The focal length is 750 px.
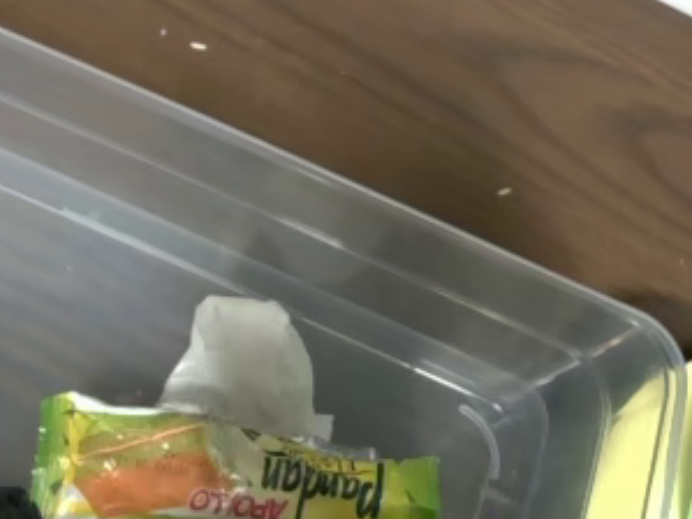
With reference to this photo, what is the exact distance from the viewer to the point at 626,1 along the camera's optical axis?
429 millimetres

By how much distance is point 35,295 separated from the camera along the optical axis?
298 millimetres

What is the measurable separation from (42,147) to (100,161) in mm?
27

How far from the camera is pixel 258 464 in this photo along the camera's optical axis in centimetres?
24.6

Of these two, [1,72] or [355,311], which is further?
[355,311]

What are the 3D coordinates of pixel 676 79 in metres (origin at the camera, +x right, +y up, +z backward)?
(0.185, 0.100, -0.411)

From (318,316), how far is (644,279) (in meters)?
0.160

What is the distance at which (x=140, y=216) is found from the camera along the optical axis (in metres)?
0.307

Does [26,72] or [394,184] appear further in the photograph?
[394,184]

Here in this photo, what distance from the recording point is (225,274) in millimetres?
312

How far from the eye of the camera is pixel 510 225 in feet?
1.156

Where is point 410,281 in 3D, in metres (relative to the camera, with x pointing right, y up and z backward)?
(0.023, -0.008, -0.261)

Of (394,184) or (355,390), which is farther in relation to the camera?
(394,184)

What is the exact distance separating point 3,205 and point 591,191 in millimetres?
268

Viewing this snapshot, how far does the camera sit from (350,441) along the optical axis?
294 mm

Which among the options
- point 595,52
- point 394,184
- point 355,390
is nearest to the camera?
point 355,390

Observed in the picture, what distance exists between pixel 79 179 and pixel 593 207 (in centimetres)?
23.6

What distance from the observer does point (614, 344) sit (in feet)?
0.774

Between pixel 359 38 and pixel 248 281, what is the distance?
14.9 cm

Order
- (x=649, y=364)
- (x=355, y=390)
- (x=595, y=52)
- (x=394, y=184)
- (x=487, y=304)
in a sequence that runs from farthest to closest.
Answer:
(x=595, y=52), (x=394, y=184), (x=355, y=390), (x=487, y=304), (x=649, y=364)

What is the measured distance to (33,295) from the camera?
0.298 metres

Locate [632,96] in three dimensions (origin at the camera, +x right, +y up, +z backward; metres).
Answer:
(0.155, 0.088, -0.400)

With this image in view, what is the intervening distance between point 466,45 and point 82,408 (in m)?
0.263
